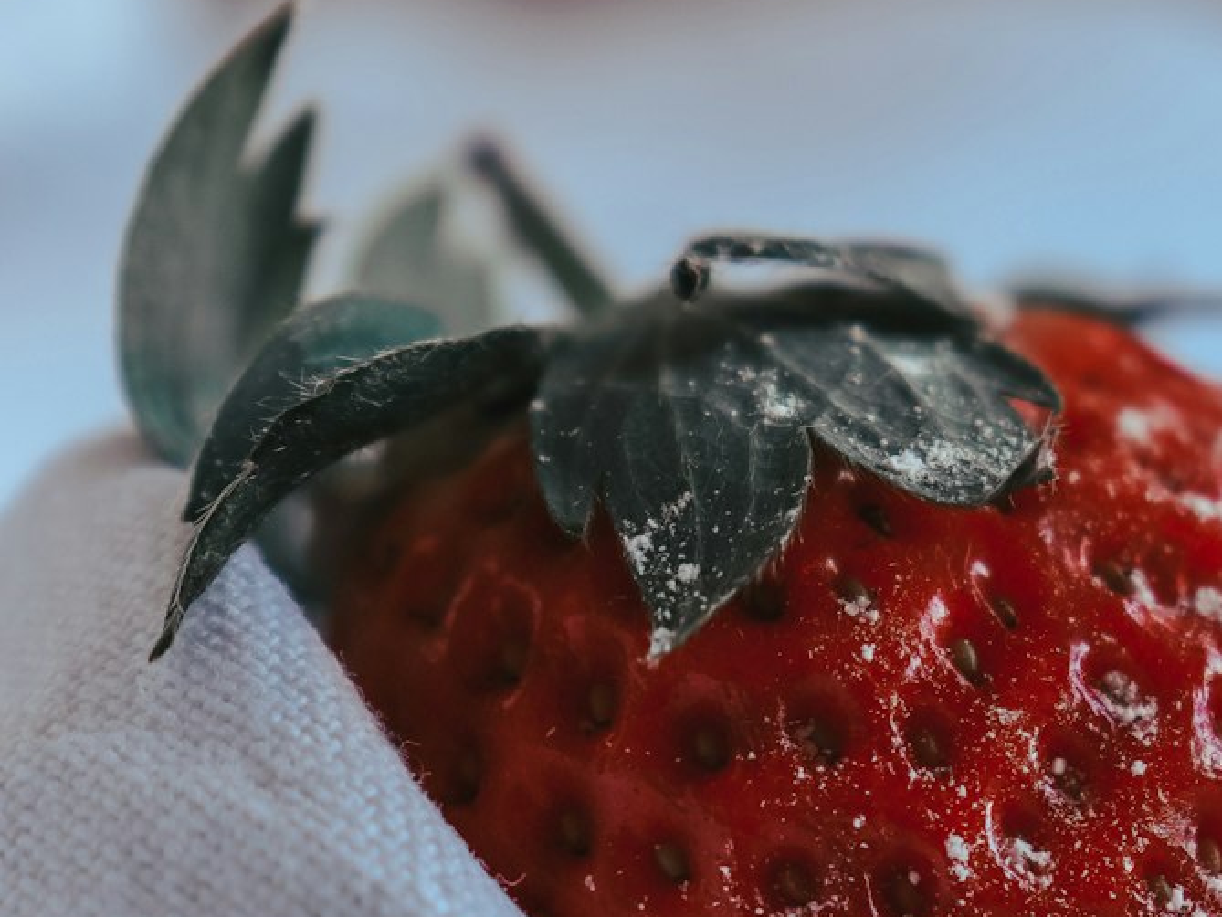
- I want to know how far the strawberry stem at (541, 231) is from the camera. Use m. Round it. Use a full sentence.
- The distance from the camera to the strawberry stem at (541, 231) is 0.13 m.
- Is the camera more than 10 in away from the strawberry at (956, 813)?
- nope
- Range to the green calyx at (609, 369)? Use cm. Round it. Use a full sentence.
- The z-distance from the camera to the green calyx at (609, 369) is 11 cm.
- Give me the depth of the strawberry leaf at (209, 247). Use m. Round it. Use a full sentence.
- The strawberry leaf at (209, 247) has a depth from the camera of 0.12 m.
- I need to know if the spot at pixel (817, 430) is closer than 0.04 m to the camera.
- nope
